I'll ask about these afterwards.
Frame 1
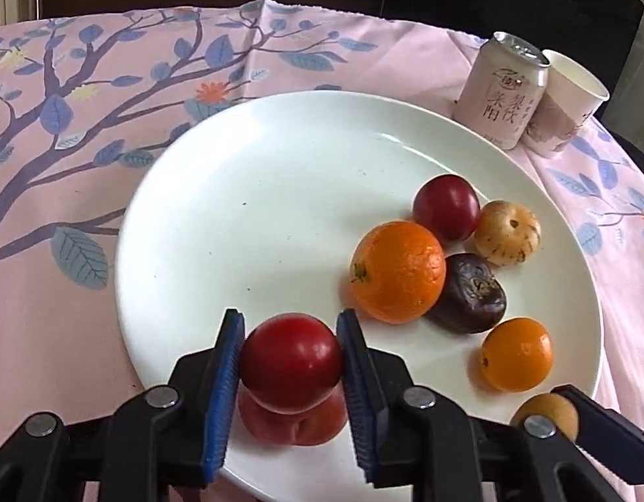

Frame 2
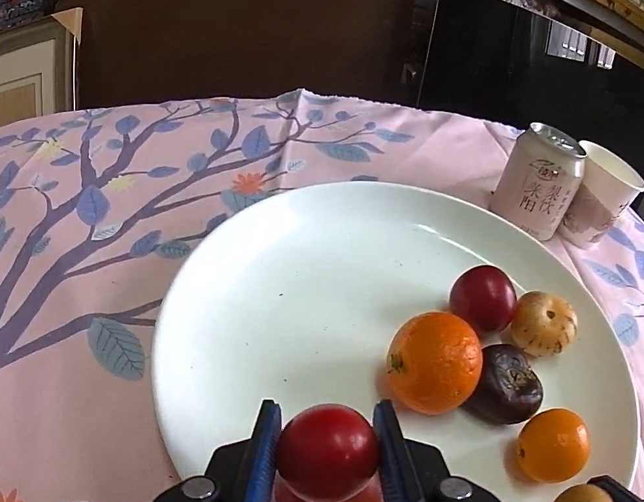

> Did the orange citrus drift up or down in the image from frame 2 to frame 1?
Up.
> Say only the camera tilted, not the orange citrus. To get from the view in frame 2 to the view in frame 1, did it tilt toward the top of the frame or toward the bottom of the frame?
Toward the bottom of the frame.
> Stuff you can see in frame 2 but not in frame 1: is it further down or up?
Up.
